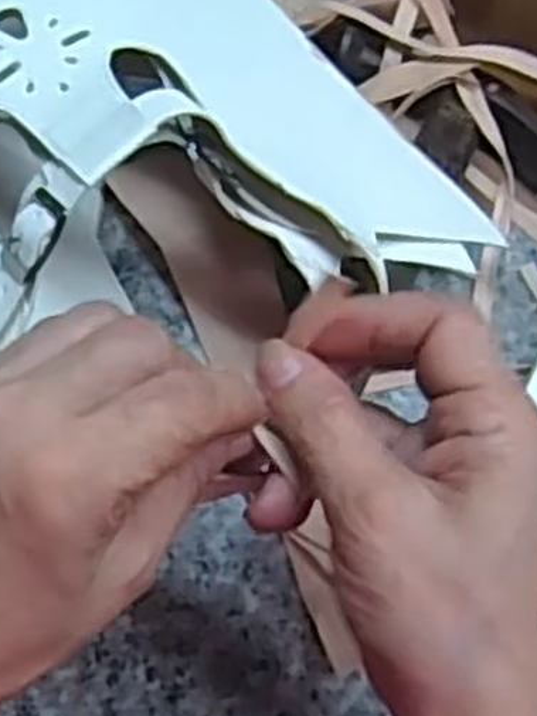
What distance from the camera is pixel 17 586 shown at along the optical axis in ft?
0.782

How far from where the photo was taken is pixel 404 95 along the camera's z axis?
17.57 inches

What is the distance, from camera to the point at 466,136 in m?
0.434

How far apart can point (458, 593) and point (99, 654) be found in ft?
0.521

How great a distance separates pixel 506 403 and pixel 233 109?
0.492 feet

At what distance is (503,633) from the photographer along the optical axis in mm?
263

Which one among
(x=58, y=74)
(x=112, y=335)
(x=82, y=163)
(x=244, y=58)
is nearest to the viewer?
(x=112, y=335)

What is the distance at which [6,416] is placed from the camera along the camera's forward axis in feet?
0.786

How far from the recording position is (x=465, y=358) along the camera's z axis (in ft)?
0.922

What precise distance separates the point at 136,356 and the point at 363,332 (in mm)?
65

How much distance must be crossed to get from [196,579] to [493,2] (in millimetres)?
267

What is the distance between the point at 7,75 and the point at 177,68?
0.189 feet

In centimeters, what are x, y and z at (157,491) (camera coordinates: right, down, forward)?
(-2.8, 3.3, 27.3)

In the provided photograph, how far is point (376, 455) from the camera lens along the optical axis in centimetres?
27.7

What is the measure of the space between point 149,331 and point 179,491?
4.3 cm

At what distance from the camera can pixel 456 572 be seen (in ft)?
0.865

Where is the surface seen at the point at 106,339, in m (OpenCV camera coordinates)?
(-0.039, -0.004, 0.259)

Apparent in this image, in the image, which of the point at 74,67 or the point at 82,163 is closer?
the point at 82,163

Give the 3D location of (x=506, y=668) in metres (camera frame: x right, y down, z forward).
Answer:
(0.055, 0.073, 0.262)

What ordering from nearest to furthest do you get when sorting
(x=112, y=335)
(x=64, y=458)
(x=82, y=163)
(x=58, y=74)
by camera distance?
(x=64, y=458) → (x=112, y=335) → (x=82, y=163) → (x=58, y=74)

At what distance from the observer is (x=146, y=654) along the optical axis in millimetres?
375

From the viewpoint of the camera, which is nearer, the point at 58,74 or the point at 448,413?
the point at 448,413

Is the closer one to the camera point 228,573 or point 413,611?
point 413,611
